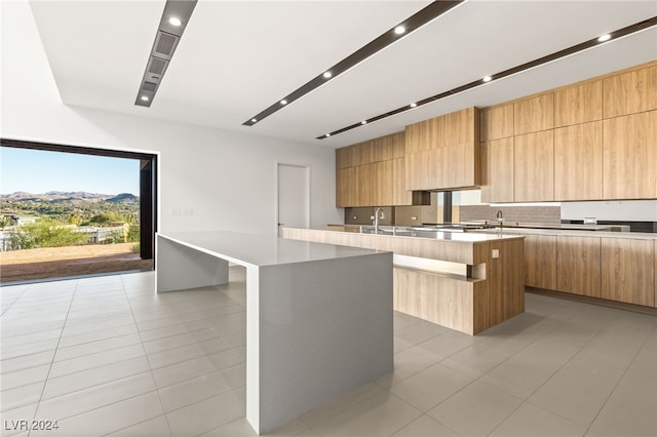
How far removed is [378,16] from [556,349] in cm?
287

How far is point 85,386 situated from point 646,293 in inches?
188

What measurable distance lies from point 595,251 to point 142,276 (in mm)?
6087

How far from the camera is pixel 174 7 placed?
2.31 m

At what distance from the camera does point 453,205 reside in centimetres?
565

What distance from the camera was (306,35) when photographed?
270cm

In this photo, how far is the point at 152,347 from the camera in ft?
7.75

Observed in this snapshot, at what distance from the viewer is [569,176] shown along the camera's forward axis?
3832 millimetres

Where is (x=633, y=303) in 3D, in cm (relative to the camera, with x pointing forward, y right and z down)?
(316, 311, 86)

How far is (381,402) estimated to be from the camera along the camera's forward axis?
1644 mm

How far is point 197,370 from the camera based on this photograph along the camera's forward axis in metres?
2.01

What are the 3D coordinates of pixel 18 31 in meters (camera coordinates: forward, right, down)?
(2.85, -2.84, -1.72)

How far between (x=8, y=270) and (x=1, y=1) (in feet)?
12.4

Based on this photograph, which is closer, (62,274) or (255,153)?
(62,274)

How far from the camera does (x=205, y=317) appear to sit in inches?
120

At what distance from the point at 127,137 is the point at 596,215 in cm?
684

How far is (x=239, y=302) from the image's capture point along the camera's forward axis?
140 inches

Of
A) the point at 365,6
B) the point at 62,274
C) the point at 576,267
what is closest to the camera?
the point at 365,6

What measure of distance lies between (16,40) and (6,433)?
3.48 m

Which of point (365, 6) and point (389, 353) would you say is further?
point (365, 6)

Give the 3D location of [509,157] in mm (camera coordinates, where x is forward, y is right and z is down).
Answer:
(4359, 2548, -859)

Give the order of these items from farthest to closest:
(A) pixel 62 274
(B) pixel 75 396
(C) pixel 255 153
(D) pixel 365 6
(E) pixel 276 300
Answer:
(C) pixel 255 153 > (A) pixel 62 274 > (D) pixel 365 6 > (B) pixel 75 396 > (E) pixel 276 300

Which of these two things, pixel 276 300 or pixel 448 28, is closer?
pixel 276 300
